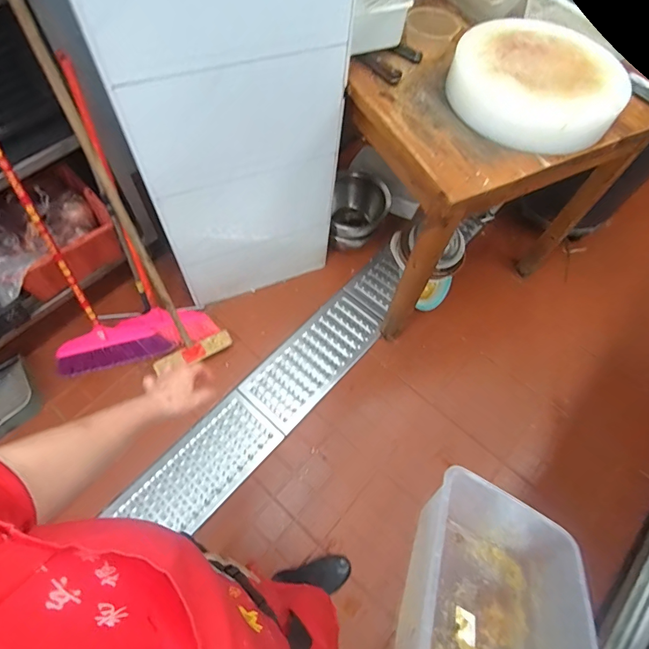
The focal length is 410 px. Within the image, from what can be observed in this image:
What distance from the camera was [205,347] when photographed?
142.1 centimetres

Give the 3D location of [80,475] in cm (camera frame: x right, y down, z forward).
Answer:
(-24.1, 14.9, 40.1)

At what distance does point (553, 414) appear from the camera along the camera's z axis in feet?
4.344

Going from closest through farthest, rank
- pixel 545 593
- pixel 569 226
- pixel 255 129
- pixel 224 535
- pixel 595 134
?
pixel 545 593 < pixel 595 134 < pixel 255 129 < pixel 224 535 < pixel 569 226

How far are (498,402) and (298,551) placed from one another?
76.4 centimetres

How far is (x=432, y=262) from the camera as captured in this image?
110.6 cm

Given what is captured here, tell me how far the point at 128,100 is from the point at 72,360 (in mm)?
904

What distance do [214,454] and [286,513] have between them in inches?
11.38

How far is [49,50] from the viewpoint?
0.897 m

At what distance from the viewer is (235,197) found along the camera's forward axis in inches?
45.58

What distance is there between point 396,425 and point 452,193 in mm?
768

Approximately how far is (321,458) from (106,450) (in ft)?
3.110

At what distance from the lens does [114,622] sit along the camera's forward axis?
7.83 inches

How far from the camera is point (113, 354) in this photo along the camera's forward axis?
4.528ft

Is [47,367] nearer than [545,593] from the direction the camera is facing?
No

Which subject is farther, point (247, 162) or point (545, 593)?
point (247, 162)

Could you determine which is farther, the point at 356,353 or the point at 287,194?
the point at 356,353

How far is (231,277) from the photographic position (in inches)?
57.84

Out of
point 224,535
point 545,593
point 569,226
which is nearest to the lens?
point 545,593

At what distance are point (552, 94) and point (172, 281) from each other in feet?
4.241

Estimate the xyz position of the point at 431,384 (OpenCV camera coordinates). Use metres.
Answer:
(0.357, 0.200, 1.368)

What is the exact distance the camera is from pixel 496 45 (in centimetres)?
95.8

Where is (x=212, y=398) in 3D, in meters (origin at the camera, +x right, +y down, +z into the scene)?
(-0.379, 0.250, 1.386)
